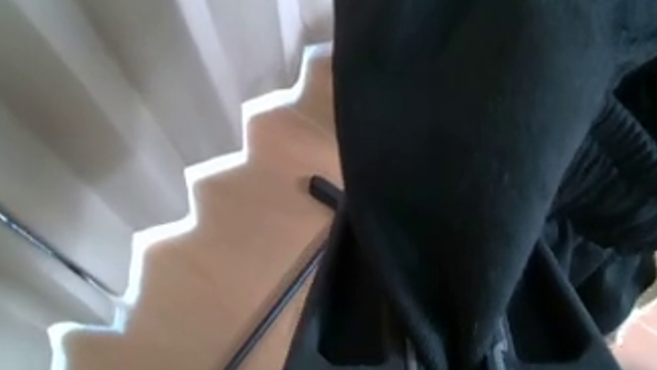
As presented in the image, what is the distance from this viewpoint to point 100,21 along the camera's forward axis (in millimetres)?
1079

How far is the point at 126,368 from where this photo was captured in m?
1.365

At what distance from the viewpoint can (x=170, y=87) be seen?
1.296m

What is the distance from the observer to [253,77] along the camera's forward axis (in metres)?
1.517

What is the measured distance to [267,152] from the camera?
1.566m

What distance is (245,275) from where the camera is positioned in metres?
1.428

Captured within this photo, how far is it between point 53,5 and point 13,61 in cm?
9.9

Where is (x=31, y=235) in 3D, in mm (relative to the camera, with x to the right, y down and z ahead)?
(-497, 85, 1135)

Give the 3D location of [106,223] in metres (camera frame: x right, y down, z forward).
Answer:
(-0.445, 0.077, 1.351)

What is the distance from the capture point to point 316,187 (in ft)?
4.874

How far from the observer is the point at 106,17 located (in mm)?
1082

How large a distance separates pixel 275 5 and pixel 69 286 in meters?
0.697

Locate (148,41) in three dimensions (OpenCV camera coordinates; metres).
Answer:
(-0.312, -0.250, 1.173)

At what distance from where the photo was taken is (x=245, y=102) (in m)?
1.568
